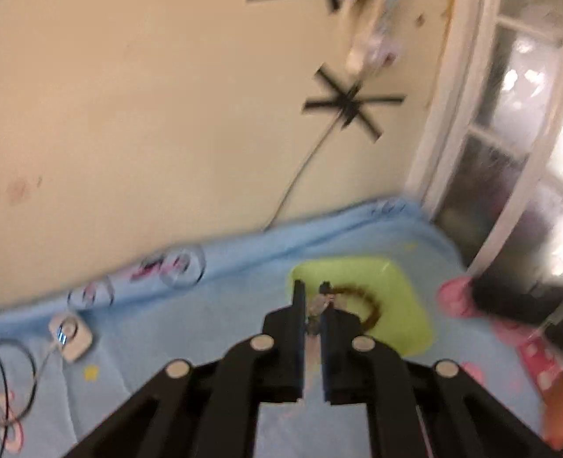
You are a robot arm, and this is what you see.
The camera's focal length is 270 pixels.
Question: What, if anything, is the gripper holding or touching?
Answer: Possibly a small, shiny, indistinct item between its tips

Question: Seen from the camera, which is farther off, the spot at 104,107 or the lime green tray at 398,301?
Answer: The lime green tray at 398,301

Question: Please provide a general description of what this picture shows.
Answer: A blurry view past a black two-jawed gripper shows a lime green tray on a light blue patterned cloth, with a cream wall behind it, a cable held up by black tape, a small white device at the left and a paned window or door at the right.

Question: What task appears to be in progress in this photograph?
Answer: The gripper appears to be placing something into a shallow container or picking something up from it, although the image does not make clear which.

